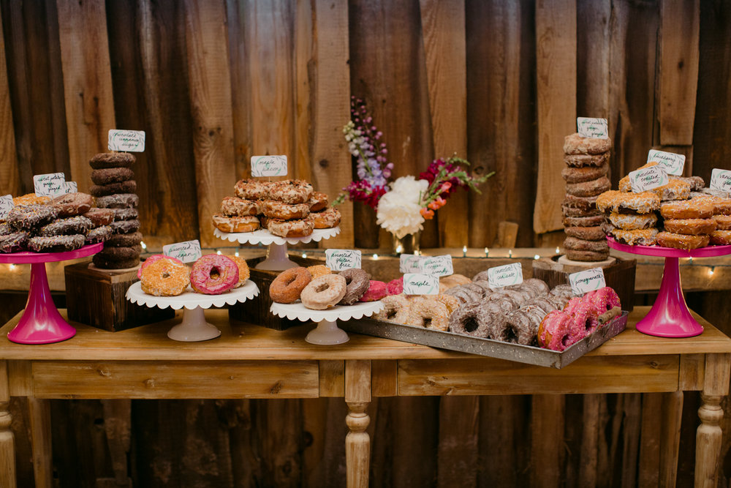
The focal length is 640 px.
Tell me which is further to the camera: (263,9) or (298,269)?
(263,9)

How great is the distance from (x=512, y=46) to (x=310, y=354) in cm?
174

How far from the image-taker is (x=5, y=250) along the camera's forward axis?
199cm

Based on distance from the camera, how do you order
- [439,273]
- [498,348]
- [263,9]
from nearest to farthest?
[498,348], [439,273], [263,9]

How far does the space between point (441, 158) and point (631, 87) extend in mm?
943

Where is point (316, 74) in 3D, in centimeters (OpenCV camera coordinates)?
(-22, -77, 293)

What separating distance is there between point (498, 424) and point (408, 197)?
1282 millimetres

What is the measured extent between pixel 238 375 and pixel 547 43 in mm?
1988

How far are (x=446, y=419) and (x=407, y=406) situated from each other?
203 millimetres

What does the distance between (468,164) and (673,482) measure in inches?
62.8

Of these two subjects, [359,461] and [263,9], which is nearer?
[359,461]

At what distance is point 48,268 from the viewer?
9.25 ft

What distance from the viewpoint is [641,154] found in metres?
3.00

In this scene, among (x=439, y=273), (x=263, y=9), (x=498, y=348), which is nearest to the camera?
(x=498, y=348)

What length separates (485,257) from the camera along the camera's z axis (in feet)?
9.44

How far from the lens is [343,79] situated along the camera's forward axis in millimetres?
2912

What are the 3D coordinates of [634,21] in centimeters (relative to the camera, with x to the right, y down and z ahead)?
(122, -101, 292)

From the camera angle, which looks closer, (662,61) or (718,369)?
(718,369)

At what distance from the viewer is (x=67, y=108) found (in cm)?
292

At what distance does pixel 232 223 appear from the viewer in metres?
2.29

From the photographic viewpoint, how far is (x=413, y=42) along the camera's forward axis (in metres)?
2.93

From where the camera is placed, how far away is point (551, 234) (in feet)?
10.1

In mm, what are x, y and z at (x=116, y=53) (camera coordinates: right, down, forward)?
(-1135, -870, 2922)
